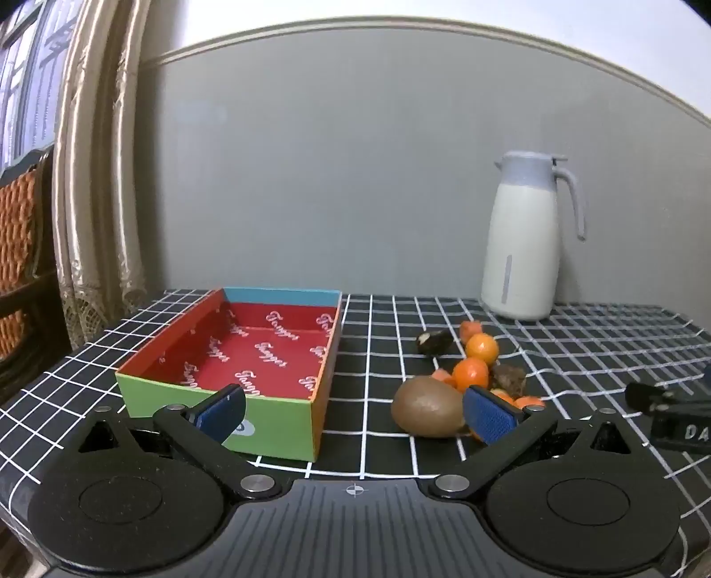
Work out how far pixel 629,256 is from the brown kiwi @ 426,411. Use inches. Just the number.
25.7
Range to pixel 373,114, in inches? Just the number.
20.5
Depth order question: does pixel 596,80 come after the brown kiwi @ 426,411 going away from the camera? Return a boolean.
True
